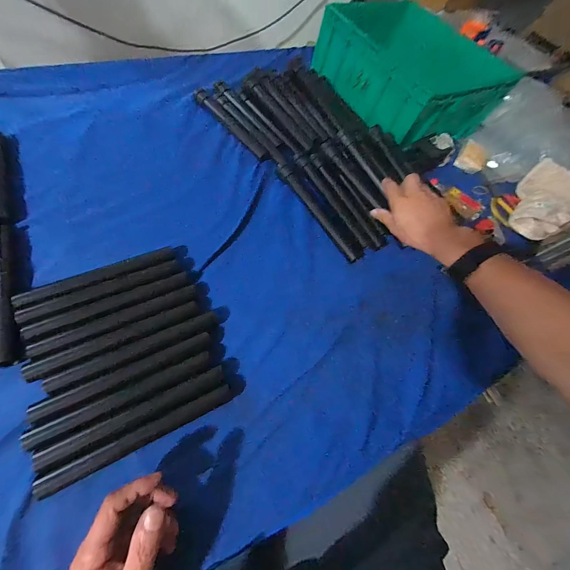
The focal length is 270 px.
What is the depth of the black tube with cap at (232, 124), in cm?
60.0
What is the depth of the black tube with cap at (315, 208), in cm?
51.4
